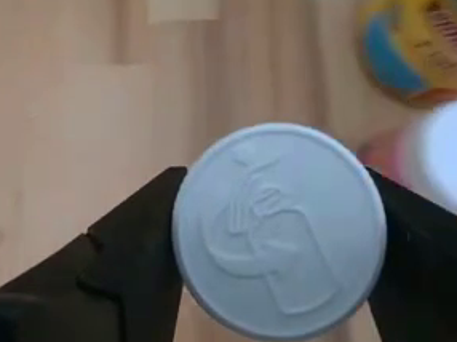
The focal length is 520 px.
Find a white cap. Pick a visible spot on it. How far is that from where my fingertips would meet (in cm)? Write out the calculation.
Where the fingertips would meet: pixel (276, 186), depth ≈ 10.9 cm
White cap: pixel (280, 237), depth ≈ 7.9 cm
Forward = object depth - fingertip depth = 7.9 - 10.9 = -3.0 cm
Right of the fingertips ≈ -0.2 cm
Down from the fingertips ≈ 0.3 cm
Distance = sqrt(forward^2 + right^2 + down^2) = sqrt((-3.0)^2 + (-0.2)^2 + 0.3^2) = 3.0 cm
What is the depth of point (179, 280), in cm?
9.0
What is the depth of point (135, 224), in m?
0.08
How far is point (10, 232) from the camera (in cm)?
27.0
